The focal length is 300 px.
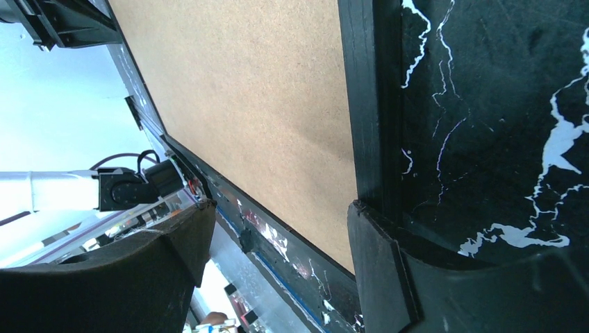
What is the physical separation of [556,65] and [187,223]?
12.1 centimetres

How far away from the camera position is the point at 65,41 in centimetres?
39.6

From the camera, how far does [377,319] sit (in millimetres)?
98

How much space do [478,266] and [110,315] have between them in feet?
0.259

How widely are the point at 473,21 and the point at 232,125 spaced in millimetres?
194

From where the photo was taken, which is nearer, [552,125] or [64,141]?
[552,125]

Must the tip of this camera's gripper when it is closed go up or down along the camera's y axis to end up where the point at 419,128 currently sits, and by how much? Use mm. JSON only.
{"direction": "up", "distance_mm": 34}

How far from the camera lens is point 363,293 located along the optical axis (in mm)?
117

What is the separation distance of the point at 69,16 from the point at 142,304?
0.450 metres

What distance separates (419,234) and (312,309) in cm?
25.2

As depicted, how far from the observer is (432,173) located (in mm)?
124

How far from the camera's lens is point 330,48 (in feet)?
0.405

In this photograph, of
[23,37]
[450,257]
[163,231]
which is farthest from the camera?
[23,37]

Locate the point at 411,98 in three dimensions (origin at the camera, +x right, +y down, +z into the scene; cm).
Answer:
(4.5, -2.8, 11.6)

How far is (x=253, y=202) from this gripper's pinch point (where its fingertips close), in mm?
151

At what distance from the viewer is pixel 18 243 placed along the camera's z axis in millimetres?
723

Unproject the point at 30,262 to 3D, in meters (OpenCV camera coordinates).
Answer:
(-0.645, 0.227, 0.727)

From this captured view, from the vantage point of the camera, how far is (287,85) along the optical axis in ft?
0.528

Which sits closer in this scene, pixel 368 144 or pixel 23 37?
pixel 368 144

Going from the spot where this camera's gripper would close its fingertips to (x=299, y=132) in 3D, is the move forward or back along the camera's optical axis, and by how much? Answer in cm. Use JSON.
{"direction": "forward", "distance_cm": 2.5}

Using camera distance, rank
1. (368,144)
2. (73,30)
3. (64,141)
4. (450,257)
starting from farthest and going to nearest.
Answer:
1. (64,141)
2. (73,30)
3. (368,144)
4. (450,257)

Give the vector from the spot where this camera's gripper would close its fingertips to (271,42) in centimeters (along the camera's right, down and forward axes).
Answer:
(-0.4, -8.3, 0.6)

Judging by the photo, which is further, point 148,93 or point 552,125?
point 148,93

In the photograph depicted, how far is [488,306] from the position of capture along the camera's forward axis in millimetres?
48

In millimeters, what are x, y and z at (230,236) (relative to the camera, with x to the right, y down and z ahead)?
(-111, 115, 520)

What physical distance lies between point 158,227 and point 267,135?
0.391 feet

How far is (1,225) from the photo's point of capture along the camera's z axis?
0.656 metres
